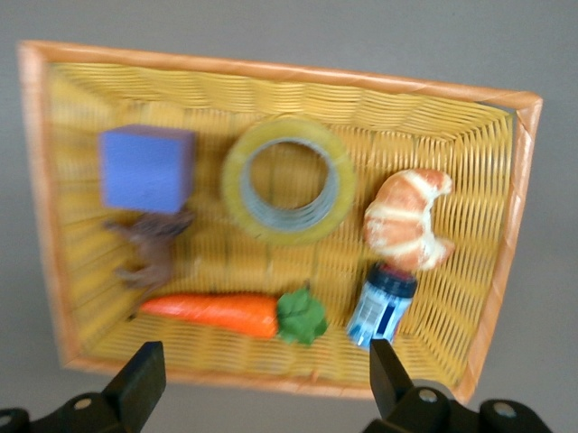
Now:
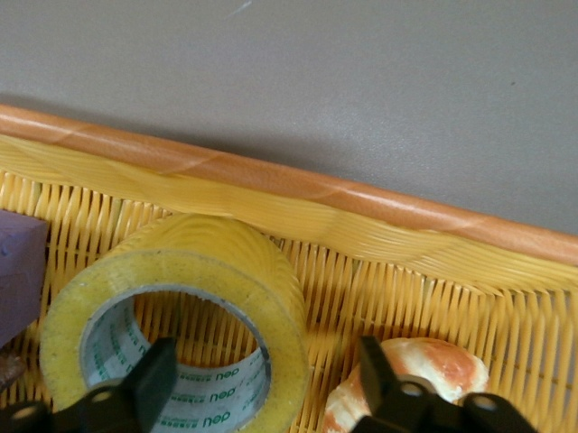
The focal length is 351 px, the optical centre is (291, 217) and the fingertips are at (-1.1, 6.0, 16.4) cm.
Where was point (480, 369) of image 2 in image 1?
[446, 177]
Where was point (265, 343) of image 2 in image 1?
[333, 164]
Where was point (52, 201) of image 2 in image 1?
[198, 119]
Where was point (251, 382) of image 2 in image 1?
[324, 201]
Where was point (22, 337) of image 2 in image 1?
[185, 203]
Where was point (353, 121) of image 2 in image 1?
[362, 49]
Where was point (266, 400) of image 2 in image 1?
[337, 197]
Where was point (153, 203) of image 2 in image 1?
[255, 111]
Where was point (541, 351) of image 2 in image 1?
[478, 165]
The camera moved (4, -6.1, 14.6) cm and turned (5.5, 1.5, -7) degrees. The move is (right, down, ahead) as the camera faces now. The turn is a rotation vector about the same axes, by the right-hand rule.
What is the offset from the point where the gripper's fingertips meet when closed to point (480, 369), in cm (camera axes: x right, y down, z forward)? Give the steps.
Match in image 1: (446, 177)
Lens distortion: small
Corrected for the turn = (446, 177) rotated by (-5.5, -1.5, 7) degrees = (436, 229)
Shift in y = 229 - 369 = -140 px
Pixels from centre = 229 - 217 = 12 px
Depth = (focal length * move down - pixels from centre * move ahead) / shift = (351 * (-6.1) - 12 * 14.6) / (-140) = (-2141.1 - 175.2) / (-140) = -2316.3 / (-140) = 16.5 cm
Right of the camera ~ 9.0 cm
Down from the camera ~ 7.3 cm
From the fingertips = (right, down, depth) - fingertips = (9.0, 7.3, 16.5) - (-1.1, 6.0, 16.4) = (10.1, 1.3, 0.1) cm
If I closed now, would that point be between the fingertips? no
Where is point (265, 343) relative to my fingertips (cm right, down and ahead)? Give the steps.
Match in image 1: (333, 164)
Lens distortion: small
Corrected for the turn = (333, 164) rotated by (-5.5, -1.5, 7) degrees = (327, 203)
Shift in y = 203 - 343 = -140 px
Pixels from centre = 203 - 217 = -14 px
Depth = (focal length * move down - pixels from centre * move ahead) / shift = (351 * (-6.1) - (-14) * 14.6) / (-140) = (-2141.1 - (-204.4)) / (-140) = -1936.7 / (-140) = 13.8 cm
Right of the camera = (x - centre x) * depth / focal length = (265 - 291) * 13.8 / 351 = -1.0 cm
Down from the camera = (y - centre y) * depth / focal length = (343 - 217) * 13.8 / 351 = 5.0 cm
From the fingertips = (right, down, depth) - fingertips = (-1.0, 5.0, 13.8) - (-1.1, 6.0, 16.4) = (0.1, -1.0, -2.6) cm
If I closed now, would that point be between the fingertips? maybe
